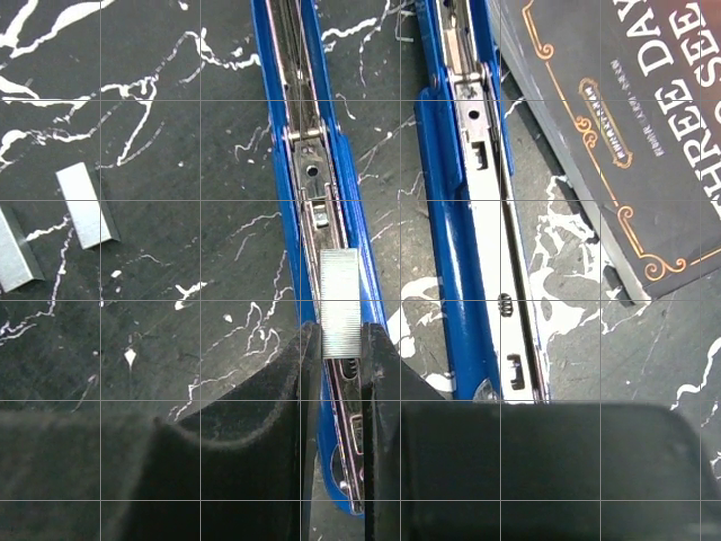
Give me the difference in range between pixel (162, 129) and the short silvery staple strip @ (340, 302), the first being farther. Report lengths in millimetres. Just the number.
55
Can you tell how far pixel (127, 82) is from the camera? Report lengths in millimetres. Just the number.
210
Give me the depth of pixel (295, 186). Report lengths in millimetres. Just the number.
176
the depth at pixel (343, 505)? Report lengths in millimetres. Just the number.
188
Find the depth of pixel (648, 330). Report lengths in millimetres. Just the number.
197
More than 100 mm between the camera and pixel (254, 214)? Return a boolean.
True
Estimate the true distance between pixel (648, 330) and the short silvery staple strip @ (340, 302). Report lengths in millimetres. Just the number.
133
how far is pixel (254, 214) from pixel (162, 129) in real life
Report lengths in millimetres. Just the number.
54
